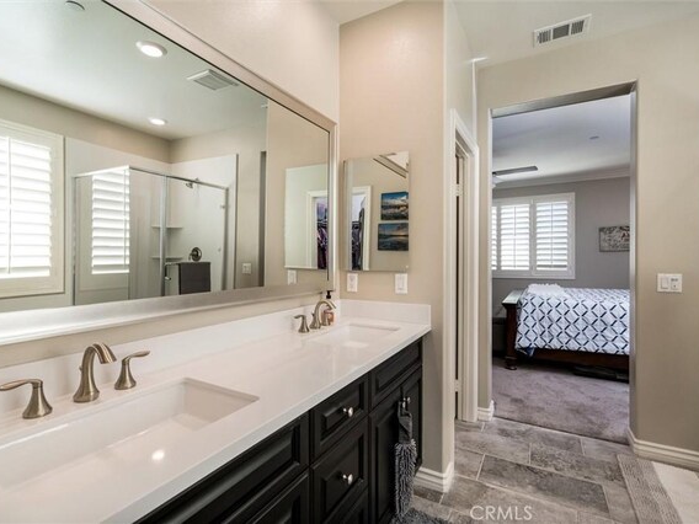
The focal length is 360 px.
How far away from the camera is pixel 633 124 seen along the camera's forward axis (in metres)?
2.56

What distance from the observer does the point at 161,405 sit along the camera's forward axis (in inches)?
43.3

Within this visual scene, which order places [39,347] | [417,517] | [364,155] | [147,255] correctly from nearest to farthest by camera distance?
1. [39,347]
2. [147,255]
3. [417,517]
4. [364,155]

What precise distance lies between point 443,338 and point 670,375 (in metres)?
1.60

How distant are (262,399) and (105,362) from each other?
434 mm

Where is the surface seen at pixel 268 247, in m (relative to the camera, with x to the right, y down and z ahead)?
(-0.41, -0.07, 1.79)

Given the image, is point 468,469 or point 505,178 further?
point 505,178

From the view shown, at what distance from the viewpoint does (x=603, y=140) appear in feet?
15.3

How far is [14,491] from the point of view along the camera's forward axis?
0.63 m

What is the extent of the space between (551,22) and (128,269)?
115 inches

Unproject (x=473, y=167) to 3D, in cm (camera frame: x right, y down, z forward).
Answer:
(98, -75, 288)

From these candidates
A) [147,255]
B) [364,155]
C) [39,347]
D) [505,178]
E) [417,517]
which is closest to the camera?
[39,347]

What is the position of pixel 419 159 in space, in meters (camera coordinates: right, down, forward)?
(0.40, -0.60, 2.11)

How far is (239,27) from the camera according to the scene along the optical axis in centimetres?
156

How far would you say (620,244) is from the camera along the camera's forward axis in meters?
6.22

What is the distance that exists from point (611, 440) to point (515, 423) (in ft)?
2.06

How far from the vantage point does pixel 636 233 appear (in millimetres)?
2479

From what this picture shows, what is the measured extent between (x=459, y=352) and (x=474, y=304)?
412 millimetres

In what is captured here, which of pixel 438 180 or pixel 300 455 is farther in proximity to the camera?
pixel 438 180

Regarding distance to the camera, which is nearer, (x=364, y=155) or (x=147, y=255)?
(x=147, y=255)

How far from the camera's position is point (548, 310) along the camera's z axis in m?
4.32

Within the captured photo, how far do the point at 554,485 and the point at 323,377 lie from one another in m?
1.83

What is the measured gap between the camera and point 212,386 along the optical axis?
1120mm
